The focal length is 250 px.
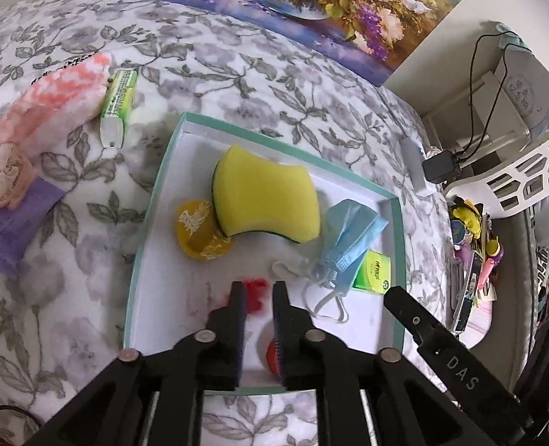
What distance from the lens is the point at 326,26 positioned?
1.164 ft

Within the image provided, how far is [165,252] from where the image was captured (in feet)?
0.613

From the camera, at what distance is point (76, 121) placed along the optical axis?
0.157 m

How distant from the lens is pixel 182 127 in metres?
0.216

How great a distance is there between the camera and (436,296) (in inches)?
14.16

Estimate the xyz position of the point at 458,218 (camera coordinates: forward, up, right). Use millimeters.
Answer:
(451, 12, 423)

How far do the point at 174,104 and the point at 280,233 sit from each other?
0.180m

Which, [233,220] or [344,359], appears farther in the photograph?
[233,220]

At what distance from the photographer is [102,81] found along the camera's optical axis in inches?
6.16

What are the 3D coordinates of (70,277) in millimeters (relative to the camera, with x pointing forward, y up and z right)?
(144, -44, -161)

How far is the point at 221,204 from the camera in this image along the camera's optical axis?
182 mm

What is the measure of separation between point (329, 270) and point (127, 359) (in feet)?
0.647

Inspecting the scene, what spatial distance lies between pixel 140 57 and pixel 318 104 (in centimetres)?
26.3

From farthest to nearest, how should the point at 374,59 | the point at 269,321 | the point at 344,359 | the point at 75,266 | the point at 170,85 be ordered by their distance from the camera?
1. the point at 374,59
2. the point at 170,85
3. the point at 269,321
4. the point at 75,266
5. the point at 344,359

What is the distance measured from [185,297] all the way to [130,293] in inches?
1.97

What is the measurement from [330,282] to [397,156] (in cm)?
30.6

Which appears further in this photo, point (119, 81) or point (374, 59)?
point (374, 59)

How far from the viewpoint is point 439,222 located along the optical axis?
430 millimetres

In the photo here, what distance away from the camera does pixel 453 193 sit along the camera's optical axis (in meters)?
0.490

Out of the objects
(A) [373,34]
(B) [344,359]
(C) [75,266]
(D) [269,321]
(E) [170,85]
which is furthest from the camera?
(A) [373,34]

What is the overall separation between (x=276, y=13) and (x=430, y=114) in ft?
1.797

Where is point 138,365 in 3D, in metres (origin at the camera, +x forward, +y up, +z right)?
(0.059, -0.044, -0.041)

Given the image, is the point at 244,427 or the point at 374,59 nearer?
the point at 244,427
